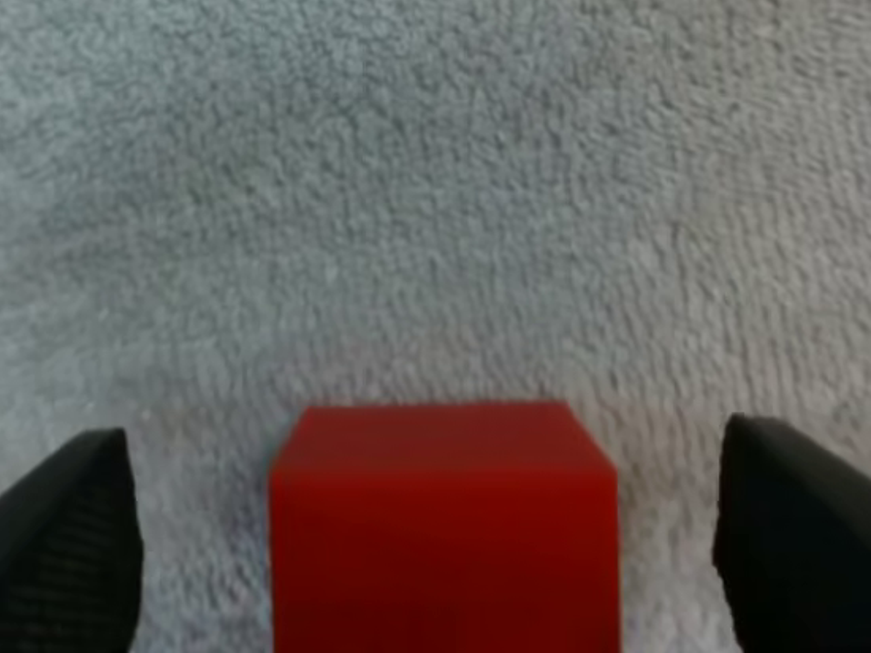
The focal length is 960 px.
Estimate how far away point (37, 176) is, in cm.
14.5
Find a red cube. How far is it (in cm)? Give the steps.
Location: (436, 526)
Edge pixels: (271, 527), (618, 527)
Span in pixels = 618 - 271 = 347 px
Real span ≈ 4.0 cm
Distance = focal length × real span / span in pixels = 960 × 4.0 / 347 = 11.1 cm
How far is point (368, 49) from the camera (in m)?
0.14
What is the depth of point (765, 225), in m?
0.15
